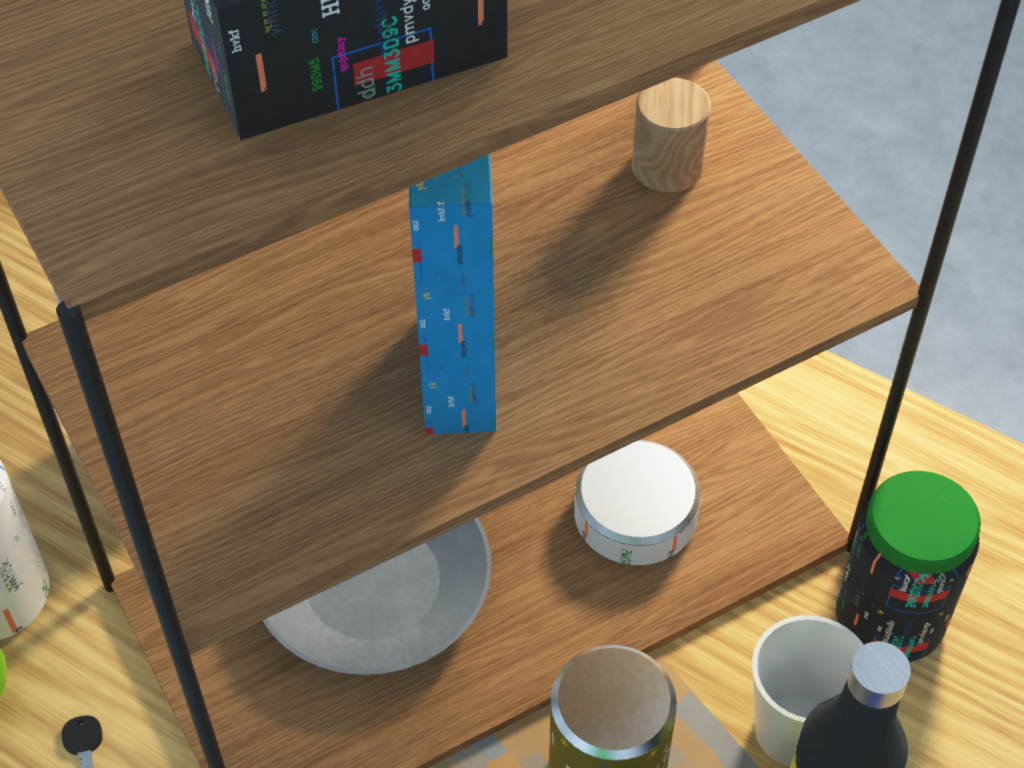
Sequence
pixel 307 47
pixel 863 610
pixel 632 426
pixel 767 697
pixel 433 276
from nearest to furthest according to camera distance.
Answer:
pixel 307 47, pixel 433 276, pixel 632 426, pixel 767 697, pixel 863 610

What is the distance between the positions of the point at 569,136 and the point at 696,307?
0.489 feet

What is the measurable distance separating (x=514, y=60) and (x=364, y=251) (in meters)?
0.31

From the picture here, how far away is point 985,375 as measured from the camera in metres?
2.32

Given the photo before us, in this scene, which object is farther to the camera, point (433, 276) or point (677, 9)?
point (433, 276)

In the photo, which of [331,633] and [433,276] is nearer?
[433,276]

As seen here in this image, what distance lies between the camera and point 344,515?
930mm

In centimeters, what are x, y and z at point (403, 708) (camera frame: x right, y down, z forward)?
(-7.0, 20.9, 116.0)

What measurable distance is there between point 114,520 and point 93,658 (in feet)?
0.97

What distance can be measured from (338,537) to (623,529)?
0.32 meters

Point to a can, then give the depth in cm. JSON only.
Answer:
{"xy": [611, 711], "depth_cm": 104.9}

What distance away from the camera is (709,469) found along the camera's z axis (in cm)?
126.8

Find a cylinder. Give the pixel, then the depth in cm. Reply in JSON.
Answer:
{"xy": [670, 135], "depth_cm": 102.2}

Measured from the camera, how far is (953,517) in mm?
1103

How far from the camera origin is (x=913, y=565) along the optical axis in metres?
1.09

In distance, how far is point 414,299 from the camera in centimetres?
101.4

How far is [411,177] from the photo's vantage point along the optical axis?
2.340ft

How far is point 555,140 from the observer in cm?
108.7

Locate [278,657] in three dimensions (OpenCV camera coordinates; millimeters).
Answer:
(-153, 180, 1182)
